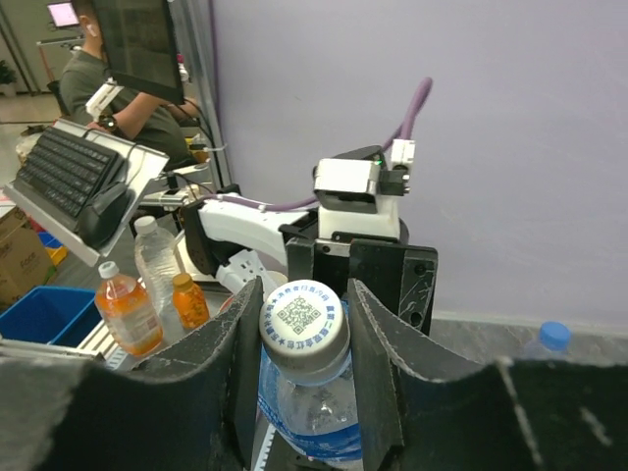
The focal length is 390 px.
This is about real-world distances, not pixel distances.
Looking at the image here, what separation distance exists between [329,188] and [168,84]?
43.6 cm

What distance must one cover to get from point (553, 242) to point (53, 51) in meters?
5.44

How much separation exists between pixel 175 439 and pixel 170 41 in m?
0.58

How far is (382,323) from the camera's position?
10.0 cm

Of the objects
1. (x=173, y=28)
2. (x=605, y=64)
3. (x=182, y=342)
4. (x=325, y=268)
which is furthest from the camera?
(x=605, y=64)

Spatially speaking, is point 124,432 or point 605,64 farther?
point 605,64

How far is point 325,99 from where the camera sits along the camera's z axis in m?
0.68

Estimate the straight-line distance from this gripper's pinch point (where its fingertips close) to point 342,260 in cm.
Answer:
14.1

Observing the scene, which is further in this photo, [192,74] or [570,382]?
[192,74]

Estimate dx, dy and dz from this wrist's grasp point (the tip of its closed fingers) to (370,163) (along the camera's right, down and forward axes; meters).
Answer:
(0.039, -0.067, 0.094)

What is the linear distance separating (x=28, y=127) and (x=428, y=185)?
497.7 centimetres

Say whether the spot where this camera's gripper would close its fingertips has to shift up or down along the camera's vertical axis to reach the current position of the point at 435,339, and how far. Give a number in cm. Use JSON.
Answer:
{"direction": "down", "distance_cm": 18.3}

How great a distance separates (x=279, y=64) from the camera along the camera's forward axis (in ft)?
2.17

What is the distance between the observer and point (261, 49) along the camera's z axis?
654 mm

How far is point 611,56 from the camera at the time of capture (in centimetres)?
54.9

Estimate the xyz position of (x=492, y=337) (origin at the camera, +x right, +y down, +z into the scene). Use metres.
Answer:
(0.353, 0.198, 0.748)

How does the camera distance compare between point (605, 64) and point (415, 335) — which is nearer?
point (415, 335)

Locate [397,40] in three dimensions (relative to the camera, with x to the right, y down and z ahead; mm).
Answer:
(135, -308, 601)

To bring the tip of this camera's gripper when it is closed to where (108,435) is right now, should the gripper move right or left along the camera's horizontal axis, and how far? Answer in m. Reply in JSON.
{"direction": "left", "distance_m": 0.019}

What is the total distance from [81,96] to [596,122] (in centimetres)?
146.7

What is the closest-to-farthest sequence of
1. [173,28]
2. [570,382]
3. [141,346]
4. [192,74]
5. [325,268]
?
[570,382], [325,268], [173,28], [192,74], [141,346]

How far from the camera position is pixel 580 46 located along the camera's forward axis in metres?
0.55

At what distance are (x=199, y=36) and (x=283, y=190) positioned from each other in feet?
1.04

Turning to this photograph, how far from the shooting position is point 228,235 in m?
0.53

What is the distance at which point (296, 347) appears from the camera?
121 millimetres

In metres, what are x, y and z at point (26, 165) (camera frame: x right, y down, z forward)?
(-0.570, -0.142, 0.758)

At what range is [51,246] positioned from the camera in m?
2.50
